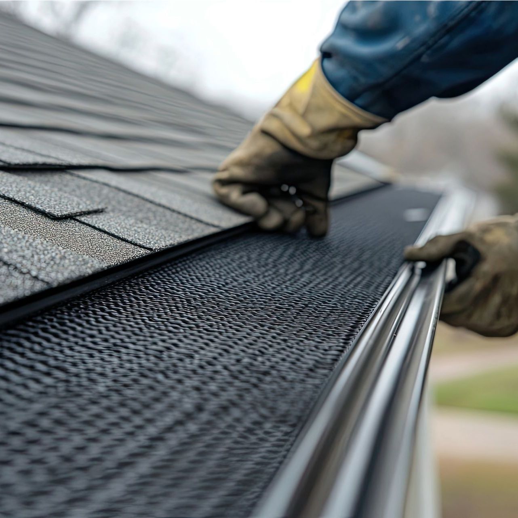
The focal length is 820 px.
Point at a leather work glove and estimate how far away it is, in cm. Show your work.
Position in the image: (292, 156)
Edge pixels: (251, 215), (337, 94)
Size in the image = √((337 − 251)² + (215 − 94)²) = 148 px
Actual size ≈ 17.3 cm
Distance from the camera = focal length × actual size / size in the image = 820 × 17.3 / 148 = 95.9 cm
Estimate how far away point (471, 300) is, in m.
0.930
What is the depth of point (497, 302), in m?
0.947
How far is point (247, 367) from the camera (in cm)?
60.0
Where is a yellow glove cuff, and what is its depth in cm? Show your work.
Position in the image: (316, 118)
Edge pixels: (270, 110), (385, 121)
Size in the image = √((385 − 270)² + (121 − 110)²) = 116 px
Actual size ≈ 12.5 cm
Distance from the camera = focal length × actual size / size in the image = 820 × 12.5 / 116 = 88.4 cm
